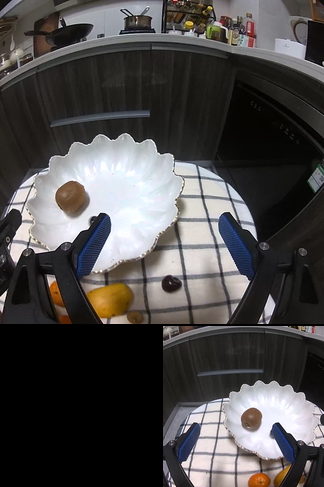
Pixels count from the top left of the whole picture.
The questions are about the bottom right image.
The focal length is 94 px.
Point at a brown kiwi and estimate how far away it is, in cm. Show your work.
Pixel: (251, 418)
Opposite edges: (249, 429), (253, 407)
Span in the image = sqrt((253 - 249)**2 + (429 - 407)**2) = 22 px
Real span ~ 6.2 cm
Depth = focal length * real span / span in the image = 94 * 6.2 / 22 = 26.5 cm
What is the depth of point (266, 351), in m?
0.65
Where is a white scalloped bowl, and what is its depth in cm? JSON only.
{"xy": [283, 406], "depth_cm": 31.9}
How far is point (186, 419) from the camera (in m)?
0.31
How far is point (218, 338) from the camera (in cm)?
60.2
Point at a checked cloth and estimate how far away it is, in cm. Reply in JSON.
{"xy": [214, 446], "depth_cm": 23.3}
